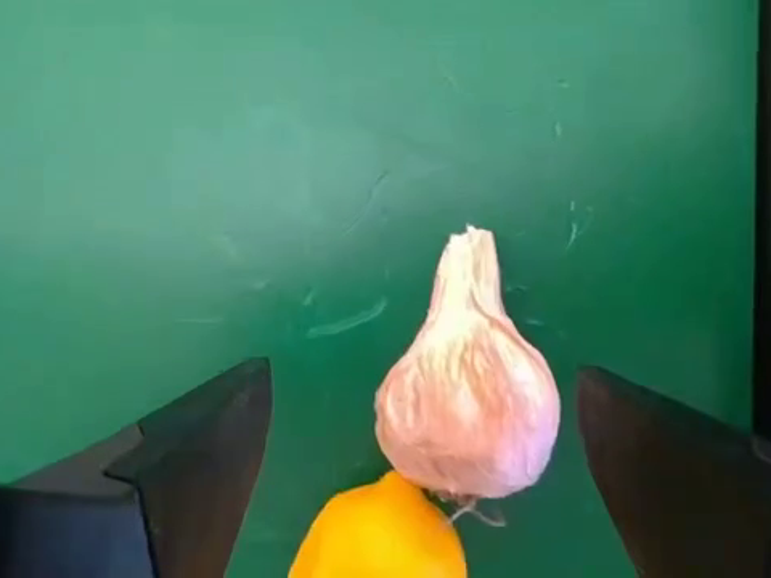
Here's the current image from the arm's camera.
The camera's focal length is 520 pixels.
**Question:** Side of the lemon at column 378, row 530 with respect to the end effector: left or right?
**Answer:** left

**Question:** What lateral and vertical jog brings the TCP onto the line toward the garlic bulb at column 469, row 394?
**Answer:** right by 0.4 inches; down by 0.4 inches

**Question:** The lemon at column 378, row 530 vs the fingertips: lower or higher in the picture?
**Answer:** lower

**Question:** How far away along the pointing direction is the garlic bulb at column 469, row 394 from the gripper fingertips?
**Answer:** 0.4 inches

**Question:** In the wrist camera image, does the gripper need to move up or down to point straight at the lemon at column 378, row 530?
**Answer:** down

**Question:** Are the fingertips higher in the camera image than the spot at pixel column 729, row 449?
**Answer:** yes

